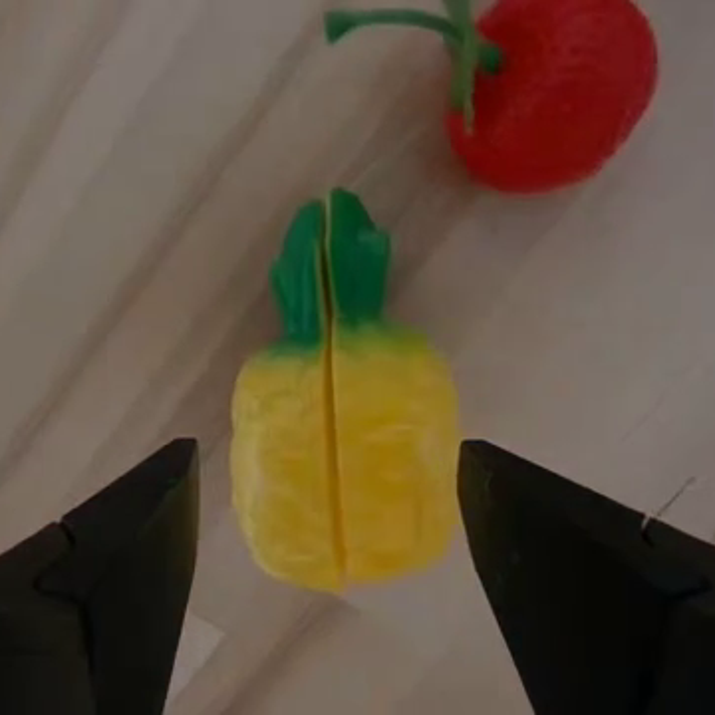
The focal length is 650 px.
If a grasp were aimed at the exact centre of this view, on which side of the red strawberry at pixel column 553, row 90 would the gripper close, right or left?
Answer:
left
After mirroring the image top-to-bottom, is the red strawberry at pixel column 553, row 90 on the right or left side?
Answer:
right
